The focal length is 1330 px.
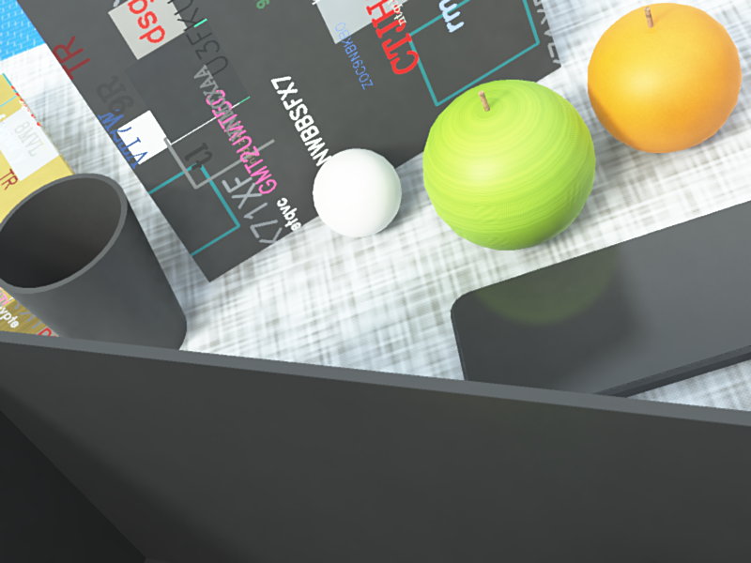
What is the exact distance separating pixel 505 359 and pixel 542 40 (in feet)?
0.606

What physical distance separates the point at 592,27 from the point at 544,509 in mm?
360

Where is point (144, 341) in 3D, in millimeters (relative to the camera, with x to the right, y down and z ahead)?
(-109, 28, 625)

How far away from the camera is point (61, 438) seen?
19.25 inches

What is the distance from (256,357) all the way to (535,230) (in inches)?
5.80

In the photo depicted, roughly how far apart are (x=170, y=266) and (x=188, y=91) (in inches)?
4.83

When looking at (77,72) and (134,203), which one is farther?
(134,203)

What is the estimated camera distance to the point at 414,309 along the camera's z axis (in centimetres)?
61.3

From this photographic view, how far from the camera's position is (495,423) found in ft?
1.206

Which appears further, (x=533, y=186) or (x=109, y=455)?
(x=533, y=186)

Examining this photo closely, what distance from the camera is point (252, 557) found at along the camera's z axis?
52.6cm

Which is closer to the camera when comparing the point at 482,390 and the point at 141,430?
the point at 482,390

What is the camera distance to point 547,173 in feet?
1.851

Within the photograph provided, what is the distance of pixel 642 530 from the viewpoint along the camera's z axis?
0.391 m

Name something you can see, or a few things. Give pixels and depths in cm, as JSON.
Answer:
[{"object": "ball", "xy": [357, 192], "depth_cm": 62.1}]

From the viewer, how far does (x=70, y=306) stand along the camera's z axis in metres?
0.588

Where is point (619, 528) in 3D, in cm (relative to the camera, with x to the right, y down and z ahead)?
(7.3, 7.4, 39.5)

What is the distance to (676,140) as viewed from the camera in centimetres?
59.1
